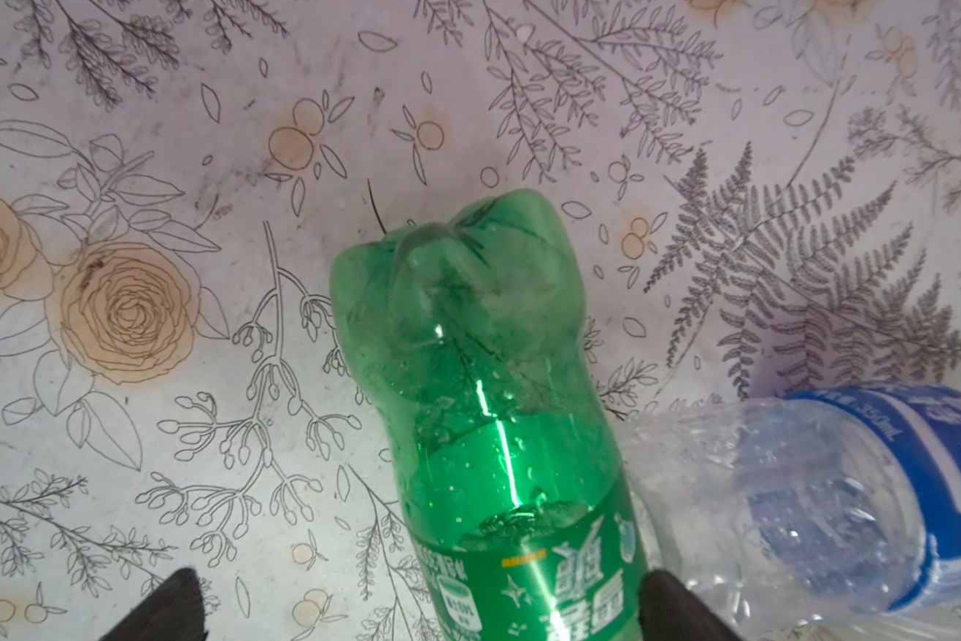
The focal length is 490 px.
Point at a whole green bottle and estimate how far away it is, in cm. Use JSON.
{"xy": [461, 299], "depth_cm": 10.6}
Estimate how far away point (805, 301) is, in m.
0.187
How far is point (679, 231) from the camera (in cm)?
17.3
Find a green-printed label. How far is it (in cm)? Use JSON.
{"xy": [534, 603], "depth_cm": 11.1}
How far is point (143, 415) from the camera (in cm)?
14.8
